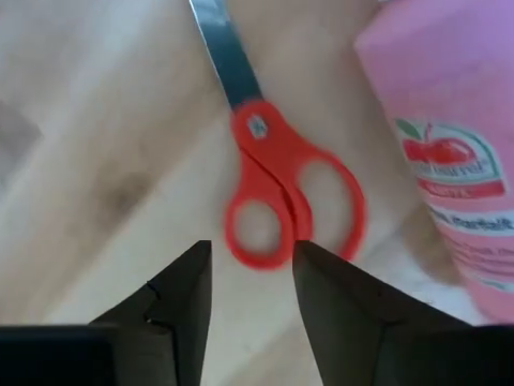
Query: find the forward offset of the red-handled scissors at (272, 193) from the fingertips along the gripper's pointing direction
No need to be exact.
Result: around 3 centimeters
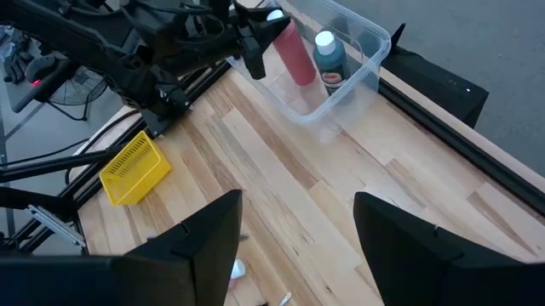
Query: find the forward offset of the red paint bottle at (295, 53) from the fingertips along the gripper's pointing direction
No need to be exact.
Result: around 42 centimeters
